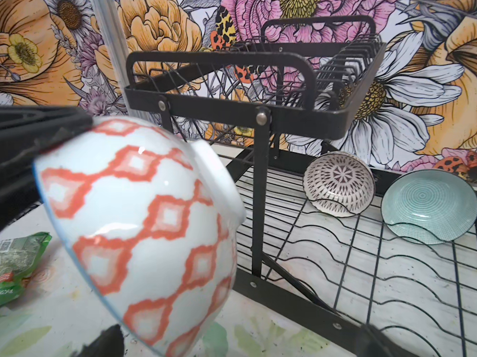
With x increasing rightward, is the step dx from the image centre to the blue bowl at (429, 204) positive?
Yes
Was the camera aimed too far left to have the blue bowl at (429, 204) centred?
Yes
